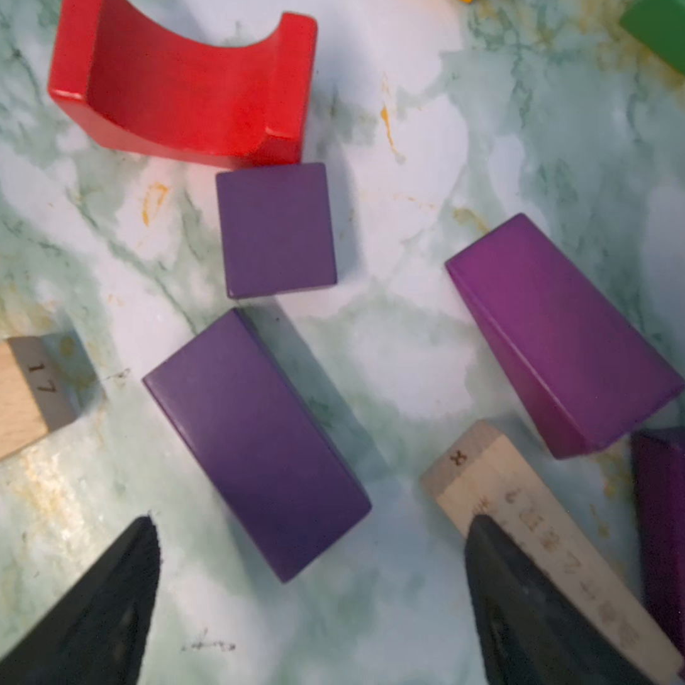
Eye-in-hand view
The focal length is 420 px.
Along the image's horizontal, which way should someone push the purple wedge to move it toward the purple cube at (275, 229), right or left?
left
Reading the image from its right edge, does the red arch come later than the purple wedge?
yes
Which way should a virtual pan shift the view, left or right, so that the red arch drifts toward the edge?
right
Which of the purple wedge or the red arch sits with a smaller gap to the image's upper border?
the red arch
